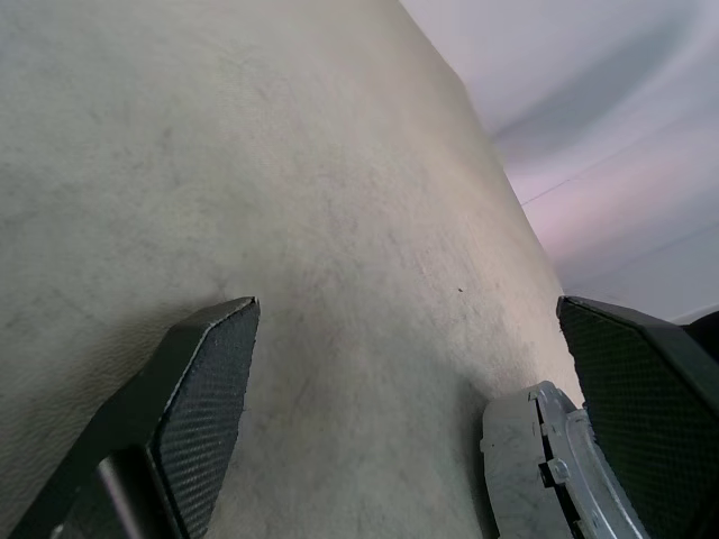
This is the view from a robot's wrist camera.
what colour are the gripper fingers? Black
Guess how far the point located at (535, 462) is from the lens. I need it in mm. 153 mm
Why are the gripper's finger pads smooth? They aren't smooth; the pads have a ridged, grid-like texture.
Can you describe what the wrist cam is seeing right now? The view looks across a pale, scuffed surface with a leathery texture, with two black gripper fingers coming in at the lower left and right. A silvery-grey object with a ridged, notched rim sits by the right finger, partly hidden by it. A plain pale background shows in the upper right.
